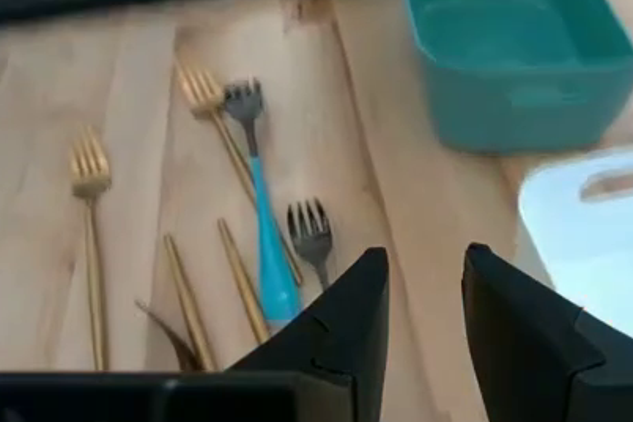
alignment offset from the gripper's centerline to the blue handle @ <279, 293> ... left 0.066 m, down 0.098 m
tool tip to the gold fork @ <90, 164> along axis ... 0.225 m
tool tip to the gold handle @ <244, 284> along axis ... 0.145 m
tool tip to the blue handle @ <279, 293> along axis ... 0.137 m
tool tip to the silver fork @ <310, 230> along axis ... 0.161 m
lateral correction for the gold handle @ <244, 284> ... left
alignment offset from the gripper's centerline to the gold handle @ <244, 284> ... left 0.087 m, down 0.097 m
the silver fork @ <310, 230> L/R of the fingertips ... left
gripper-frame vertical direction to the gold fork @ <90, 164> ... down
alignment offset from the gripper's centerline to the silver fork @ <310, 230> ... left 0.051 m, down 0.072 m
